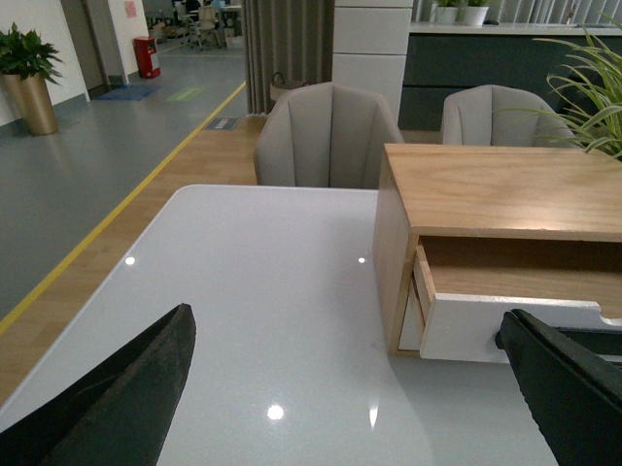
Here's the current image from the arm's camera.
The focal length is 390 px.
(1) Find the distance between point (224, 409) and the camera. Roughly is fine.
Solution: 46 centimeters
(2) Can you estimate how far point (543, 236) is from point (386, 378)? Roughly is fine.
Solution: 25 centimeters
(3) Which one's further back, point (108, 401) or point (254, 349)?
Solution: point (254, 349)
(4) I'm trying to figure out if point (515, 354) or point (386, 378) is closer to the camera. Which?
Solution: point (515, 354)
(5) Judging from the image, how far is point (73, 362) from point (108, 401)? Roughly is fine.
Solution: 55 centimeters
(6) which of point (73, 362) and point (543, 236) does the camera see from farther away
Solution: point (73, 362)
(7) I'd like to know the distance between point (254, 349) and point (224, 409). Roughly is fine.
Solution: 10 centimeters
